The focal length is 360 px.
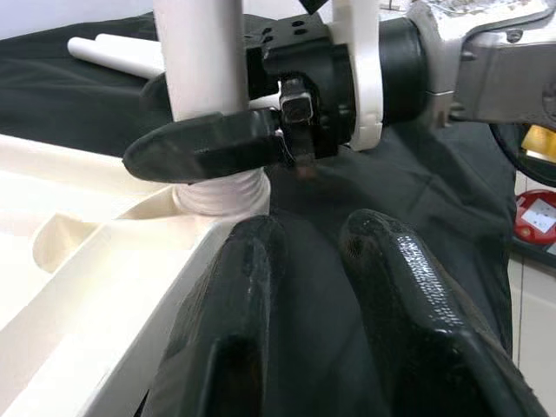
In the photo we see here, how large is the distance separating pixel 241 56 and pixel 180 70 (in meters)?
0.025

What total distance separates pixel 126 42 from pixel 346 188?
1.021ft

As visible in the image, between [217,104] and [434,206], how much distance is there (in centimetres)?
16.9

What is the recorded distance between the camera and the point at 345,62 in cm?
14.1

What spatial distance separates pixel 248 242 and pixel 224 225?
10.2cm

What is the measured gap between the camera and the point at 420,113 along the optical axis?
167 mm

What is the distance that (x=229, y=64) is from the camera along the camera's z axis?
0.467ft

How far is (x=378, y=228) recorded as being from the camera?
7.9 centimetres

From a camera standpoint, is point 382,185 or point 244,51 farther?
point 382,185

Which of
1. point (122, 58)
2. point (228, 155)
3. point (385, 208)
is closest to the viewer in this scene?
point (228, 155)

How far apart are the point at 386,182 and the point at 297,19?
136 mm

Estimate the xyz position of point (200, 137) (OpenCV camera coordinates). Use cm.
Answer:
(-3.1, -2.7, 13.6)

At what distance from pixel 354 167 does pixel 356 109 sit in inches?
5.02

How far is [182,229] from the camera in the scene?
173 mm

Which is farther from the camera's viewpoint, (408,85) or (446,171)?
(446,171)

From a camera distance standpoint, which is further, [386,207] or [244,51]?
[386,207]

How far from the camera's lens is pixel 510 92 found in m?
0.154

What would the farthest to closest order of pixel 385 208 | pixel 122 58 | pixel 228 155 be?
pixel 122 58 > pixel 385 208 > pixel 228 155

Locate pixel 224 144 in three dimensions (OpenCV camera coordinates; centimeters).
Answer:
(-2.2, -2.5, 13.5)

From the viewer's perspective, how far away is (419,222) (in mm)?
230

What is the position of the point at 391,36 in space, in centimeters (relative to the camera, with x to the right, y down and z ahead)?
(4.7, -7.4, 15.2)

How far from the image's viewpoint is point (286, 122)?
141 millimetres

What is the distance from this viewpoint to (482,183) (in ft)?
0.839
